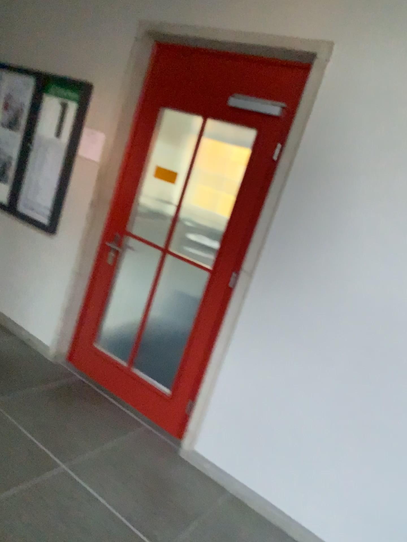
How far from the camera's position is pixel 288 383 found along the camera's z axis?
2.39m

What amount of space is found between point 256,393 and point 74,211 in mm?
1846

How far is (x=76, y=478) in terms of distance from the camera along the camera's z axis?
7.28 ft

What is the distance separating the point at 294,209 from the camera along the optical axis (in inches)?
93.8

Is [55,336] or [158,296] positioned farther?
[55,336]

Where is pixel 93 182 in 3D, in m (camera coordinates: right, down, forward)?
(-0.78, -0.59, 3.16)

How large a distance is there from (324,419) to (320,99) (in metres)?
1.66

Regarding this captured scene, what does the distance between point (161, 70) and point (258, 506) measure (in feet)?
8.96

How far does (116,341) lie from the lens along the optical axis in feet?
10.6

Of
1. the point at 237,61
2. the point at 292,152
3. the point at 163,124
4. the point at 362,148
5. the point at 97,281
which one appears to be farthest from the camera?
the point at 97,281

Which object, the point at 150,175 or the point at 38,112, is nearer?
the point at 150,175

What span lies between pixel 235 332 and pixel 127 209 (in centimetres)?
122

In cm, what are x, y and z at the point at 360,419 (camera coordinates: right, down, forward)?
(78, 76, 219)

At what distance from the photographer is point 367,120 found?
218 cm

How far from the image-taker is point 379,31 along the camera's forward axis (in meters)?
2.15

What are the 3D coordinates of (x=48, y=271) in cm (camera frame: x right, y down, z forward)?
(-119, 5, 343)

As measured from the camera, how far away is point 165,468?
8.28 feet

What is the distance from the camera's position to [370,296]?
2.17 metres

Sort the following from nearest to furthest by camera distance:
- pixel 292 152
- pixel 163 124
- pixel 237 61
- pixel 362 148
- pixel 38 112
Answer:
pixel 362 148 < pixel 292 152 < pixel 237 61 < pixel 163 124 < pixel 38 112

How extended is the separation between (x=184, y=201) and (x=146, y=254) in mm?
505

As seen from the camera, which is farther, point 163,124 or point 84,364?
point 84,364

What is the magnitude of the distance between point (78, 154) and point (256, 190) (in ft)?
4.73

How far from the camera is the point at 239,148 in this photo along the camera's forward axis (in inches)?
104
